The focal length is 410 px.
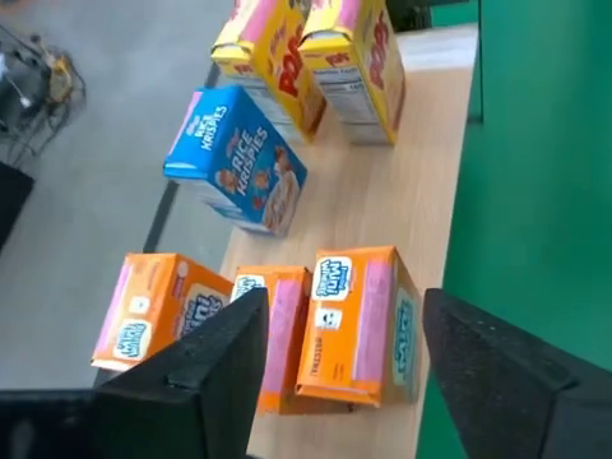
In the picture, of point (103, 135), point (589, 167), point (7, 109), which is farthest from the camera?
point (7, 109)

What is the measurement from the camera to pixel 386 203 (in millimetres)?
344

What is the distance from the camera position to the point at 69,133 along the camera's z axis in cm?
229.0

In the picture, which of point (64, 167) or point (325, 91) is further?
point (64, 167)

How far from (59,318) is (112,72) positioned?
1.405 m

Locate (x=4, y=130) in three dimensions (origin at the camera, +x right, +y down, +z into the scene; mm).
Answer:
(-1880, -617, 2569)

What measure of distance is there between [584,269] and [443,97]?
0.723ft

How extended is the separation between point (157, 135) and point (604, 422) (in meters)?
2.154

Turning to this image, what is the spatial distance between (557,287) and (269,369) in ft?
1.099

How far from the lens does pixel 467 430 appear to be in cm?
8.2

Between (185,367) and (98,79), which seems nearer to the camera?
(185,367)

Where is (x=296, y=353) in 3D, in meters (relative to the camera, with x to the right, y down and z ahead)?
(-0.005, 0.061, 0.203)

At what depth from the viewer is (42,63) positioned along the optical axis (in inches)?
102.60

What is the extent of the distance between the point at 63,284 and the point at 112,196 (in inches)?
17.95

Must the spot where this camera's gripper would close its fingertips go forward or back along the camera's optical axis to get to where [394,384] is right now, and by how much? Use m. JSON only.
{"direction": "forward", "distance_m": 0.093}

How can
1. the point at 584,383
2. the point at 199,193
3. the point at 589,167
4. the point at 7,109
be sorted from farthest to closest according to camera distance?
the point at 7,109
the point at 589,167
the point at 199,193
the point at 584,383

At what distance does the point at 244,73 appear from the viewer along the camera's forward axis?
0.319m

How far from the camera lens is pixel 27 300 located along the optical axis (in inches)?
75.53

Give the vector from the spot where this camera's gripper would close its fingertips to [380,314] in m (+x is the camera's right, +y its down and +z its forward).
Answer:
(0.023, 0.019, 0.079)

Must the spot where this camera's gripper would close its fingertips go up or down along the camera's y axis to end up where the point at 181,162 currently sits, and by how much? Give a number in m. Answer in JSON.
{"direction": "up", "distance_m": 0.064}

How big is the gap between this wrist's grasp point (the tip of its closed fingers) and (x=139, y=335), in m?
0.169

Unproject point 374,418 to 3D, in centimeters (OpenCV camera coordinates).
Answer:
(4.7, 13.1, 28.4)

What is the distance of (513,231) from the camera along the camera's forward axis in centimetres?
43.9

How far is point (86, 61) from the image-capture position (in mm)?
2518

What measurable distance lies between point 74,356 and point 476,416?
195.5 centimetres

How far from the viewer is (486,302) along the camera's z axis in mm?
421
